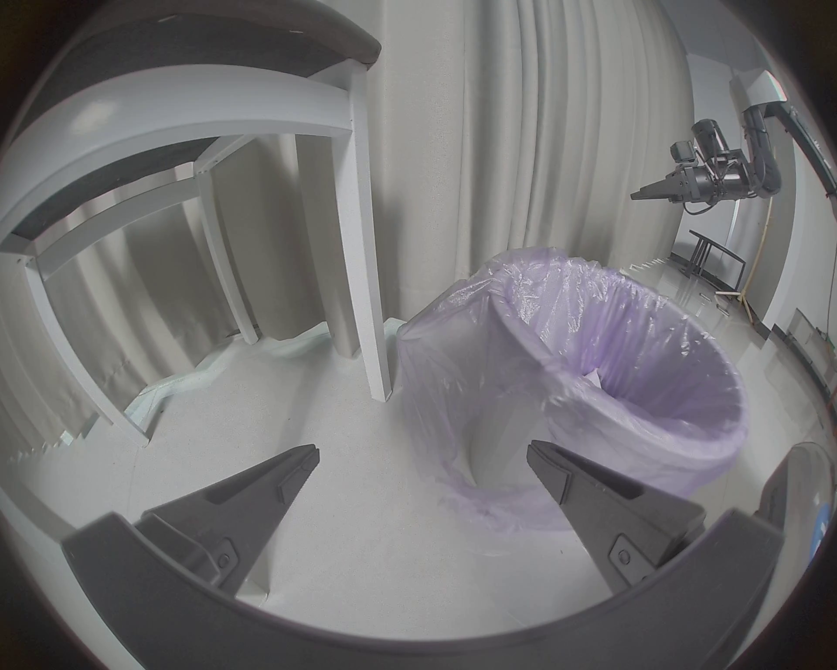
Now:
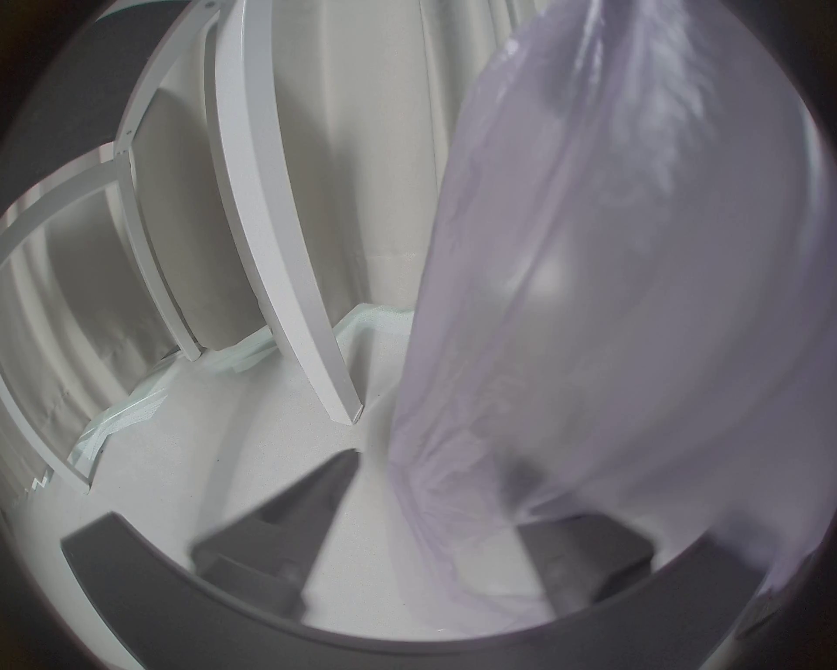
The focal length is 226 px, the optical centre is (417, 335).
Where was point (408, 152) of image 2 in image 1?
[440, 222]
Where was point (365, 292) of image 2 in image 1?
[396, 311]
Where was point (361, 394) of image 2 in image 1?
[391, 383]
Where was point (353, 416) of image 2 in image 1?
[386, 397]
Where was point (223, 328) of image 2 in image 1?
[287, 325]
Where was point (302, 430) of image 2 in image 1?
[352, 402]
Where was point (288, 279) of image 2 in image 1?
[373, 325]
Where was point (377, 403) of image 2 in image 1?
[400, 390]
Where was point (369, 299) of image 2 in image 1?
[398, 316]
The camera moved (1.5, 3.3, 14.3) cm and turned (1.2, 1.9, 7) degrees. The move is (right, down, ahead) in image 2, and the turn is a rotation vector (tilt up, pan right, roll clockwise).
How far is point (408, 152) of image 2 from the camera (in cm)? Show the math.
In image 1: (440, 222)
Lens distortion: too large to triangulate
Depth ≈ 23.3 cm
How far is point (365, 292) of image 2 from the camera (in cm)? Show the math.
In image 1: (396, 311)
Lens distortion: small
Corrected for the turn = (396, 311) rotated by (-1.2, -1.9, -7) degrees = (386, 319)
Shift in y = 319 - 292 = 27 px
Pixels from centre = 319 - 335 = -16 px
Depth = (focal length * move down - pixels from centre * move ahead) / shift = (226 * 3.3 - (-16) * 14.3) / 27 = (745.8 - (-228.8)) / 27 = 974.6 / 27 = 36.1 cm
